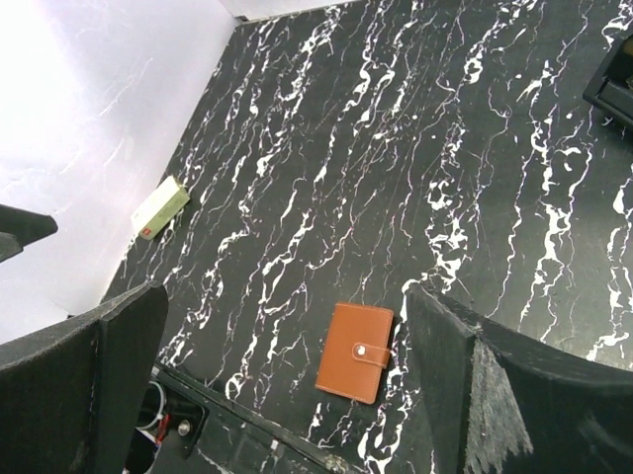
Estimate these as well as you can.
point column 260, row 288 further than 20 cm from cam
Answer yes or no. yes
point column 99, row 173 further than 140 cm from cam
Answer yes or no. no
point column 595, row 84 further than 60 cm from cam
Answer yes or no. no
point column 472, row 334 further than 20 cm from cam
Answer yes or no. no
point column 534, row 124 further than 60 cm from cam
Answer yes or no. no
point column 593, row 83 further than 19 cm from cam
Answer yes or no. yes
